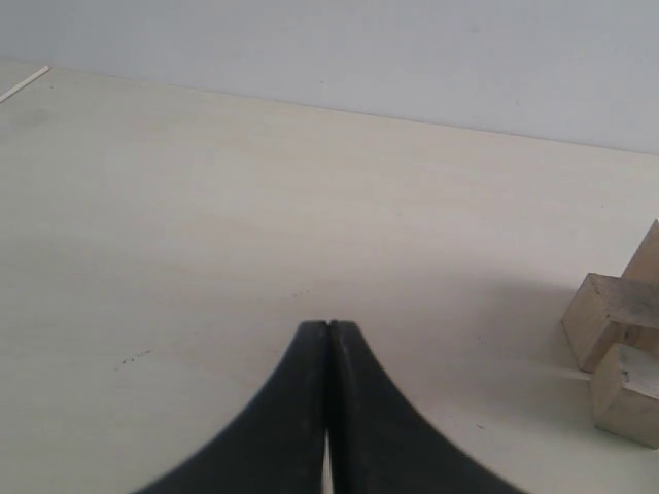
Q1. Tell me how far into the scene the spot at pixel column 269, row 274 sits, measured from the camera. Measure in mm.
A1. Approximately 399 millimetres.

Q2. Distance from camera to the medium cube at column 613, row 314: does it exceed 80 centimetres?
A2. no

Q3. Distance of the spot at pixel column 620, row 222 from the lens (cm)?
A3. 52.7 centimetres, roughly.

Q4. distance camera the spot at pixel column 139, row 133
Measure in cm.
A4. The depth is 56.3 centimetres.

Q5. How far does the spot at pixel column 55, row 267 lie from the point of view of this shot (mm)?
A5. About 379 millimetres from the camera.

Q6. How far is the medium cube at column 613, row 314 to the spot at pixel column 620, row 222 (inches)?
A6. roughly 9.2 inches

